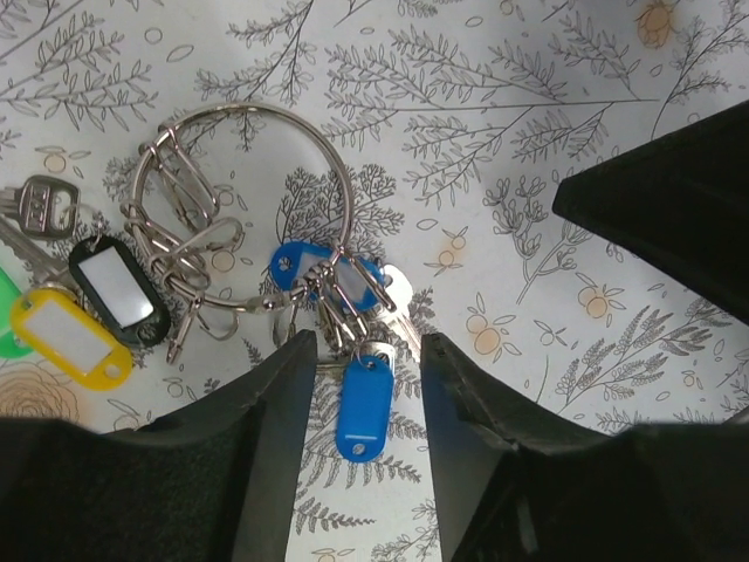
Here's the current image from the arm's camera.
1. Say the depth of the keys at (41,211). Answer in a sentence.
I'd estimate 174 mm.
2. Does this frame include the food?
no
3. What's the span of the blue tag at (363,404) along its longest direction? Tell me briefly.
Around 50 mm, longest side.
4. If you measured the yellow tag with a tape, what would you get along its longest side? Answer in a sentence.
It measures roughly 49 mm.
5. Find a black tag. Give the pixel, then the depth in millimeters.
(116,286), 178 mm
